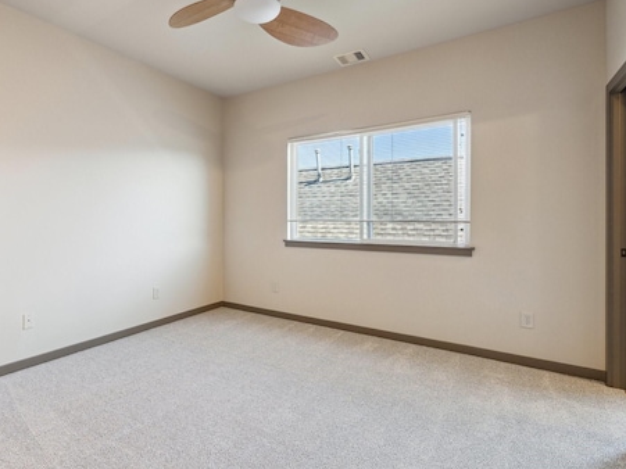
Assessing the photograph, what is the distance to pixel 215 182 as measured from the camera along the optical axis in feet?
14.6

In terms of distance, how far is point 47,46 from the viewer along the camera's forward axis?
8.64 feet

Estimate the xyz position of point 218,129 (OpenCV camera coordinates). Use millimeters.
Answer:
(-1178, -1294, 4479)

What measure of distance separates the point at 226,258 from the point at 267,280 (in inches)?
25.1

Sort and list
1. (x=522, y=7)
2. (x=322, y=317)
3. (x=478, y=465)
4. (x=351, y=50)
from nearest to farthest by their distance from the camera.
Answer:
(x=478, y=465)
(x=522, y=7)
(x=351, y=50)
(x=322, y=317)

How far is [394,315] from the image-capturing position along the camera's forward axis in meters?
3.65

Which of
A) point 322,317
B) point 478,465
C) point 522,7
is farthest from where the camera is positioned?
point 322,317

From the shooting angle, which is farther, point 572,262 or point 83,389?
point 572,262

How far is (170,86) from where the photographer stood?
12.3 feet

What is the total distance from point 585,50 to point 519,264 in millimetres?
1575

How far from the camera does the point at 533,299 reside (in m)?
3.13

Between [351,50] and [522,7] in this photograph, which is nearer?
[522,7]

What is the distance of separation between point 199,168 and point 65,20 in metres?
1.93

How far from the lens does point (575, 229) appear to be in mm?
2970

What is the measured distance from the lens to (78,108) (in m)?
2.88

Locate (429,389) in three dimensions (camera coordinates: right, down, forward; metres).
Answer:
(0.73, 1.00, 2.68)

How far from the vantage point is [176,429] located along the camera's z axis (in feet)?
6.59

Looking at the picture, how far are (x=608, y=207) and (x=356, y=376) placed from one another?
2034mm

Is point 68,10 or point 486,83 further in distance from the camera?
point 486,83

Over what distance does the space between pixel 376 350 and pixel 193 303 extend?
2068 mm

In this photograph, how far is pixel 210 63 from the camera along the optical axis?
3.47 meters

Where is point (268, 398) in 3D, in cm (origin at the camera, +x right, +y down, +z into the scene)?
(-29, 101, 241)

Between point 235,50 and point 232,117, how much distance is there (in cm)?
130
